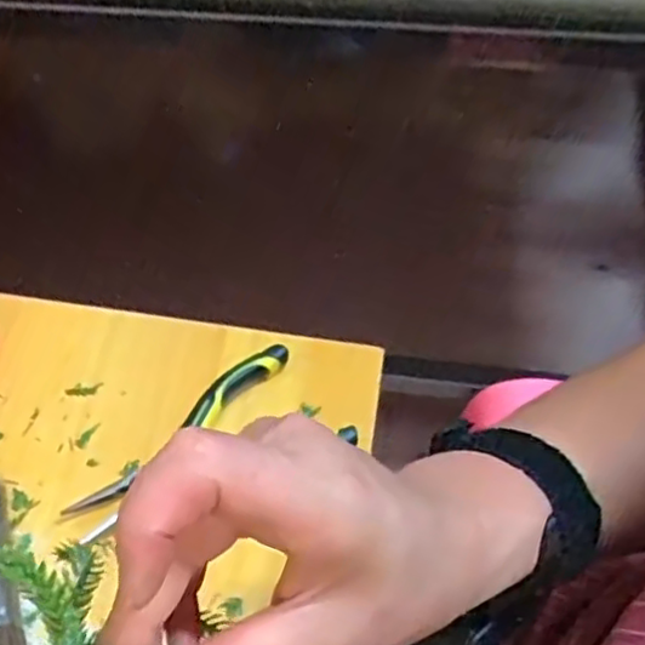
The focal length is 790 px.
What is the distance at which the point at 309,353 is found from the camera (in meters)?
0.489

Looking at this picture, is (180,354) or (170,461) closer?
(170,461)

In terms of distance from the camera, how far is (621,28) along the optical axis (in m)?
0.600

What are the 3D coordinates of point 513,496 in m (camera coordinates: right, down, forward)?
(0.061, 0.058, 0.266)

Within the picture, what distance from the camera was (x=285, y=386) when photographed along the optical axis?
1.622 feet

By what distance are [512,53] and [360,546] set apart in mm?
499

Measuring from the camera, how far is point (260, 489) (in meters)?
0.172

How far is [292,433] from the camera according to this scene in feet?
0.650

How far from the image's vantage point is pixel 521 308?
3.966 ft

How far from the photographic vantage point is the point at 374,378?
0.494 metres

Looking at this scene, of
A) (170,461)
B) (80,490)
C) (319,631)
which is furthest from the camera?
(80,490)

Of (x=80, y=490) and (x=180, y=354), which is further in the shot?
(x=180, y=354)

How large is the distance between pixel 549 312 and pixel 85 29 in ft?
2.652

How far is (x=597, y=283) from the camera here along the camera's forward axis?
1.199 meters

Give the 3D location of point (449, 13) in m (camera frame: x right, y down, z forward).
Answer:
(0.078, -0.200, 0.611)

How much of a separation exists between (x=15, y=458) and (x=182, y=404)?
4.03 inches

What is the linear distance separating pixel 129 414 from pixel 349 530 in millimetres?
288

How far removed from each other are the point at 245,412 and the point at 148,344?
7.3cm

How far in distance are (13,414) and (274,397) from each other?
160mm

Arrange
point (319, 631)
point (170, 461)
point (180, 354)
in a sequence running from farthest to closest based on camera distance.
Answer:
point (180, 354)
point (319, 631)
point (170, 461)

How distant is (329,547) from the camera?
0.611ft

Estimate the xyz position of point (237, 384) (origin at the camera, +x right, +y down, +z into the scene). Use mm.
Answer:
(-50, 37, 452)

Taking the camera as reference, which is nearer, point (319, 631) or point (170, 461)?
point (170, 461)
